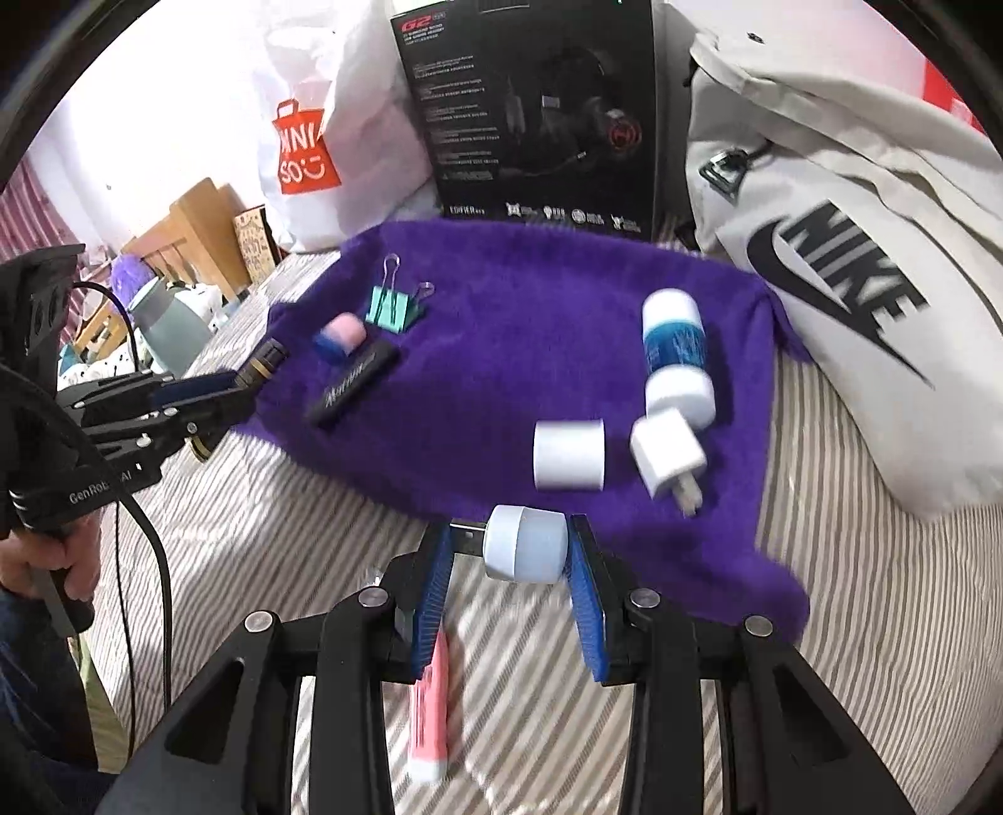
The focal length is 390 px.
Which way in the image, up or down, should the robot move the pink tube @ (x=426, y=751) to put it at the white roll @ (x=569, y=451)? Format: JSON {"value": "up"}
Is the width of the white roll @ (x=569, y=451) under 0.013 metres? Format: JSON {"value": false}
